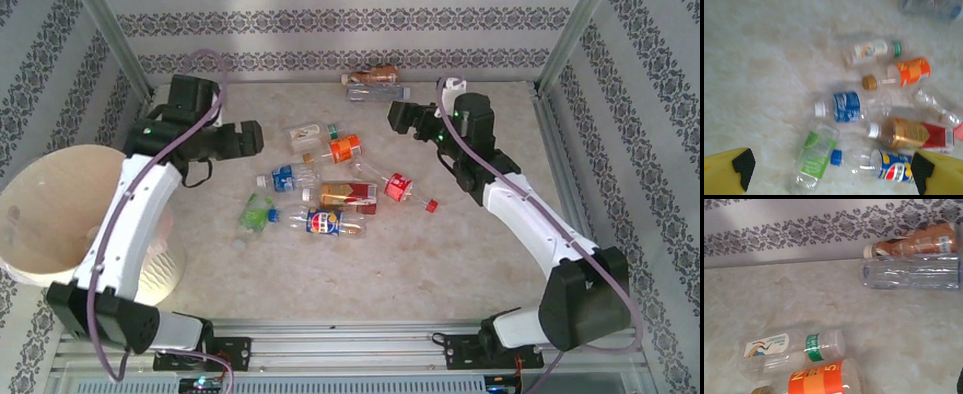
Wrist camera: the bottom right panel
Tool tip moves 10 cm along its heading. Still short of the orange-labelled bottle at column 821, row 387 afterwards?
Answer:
yes
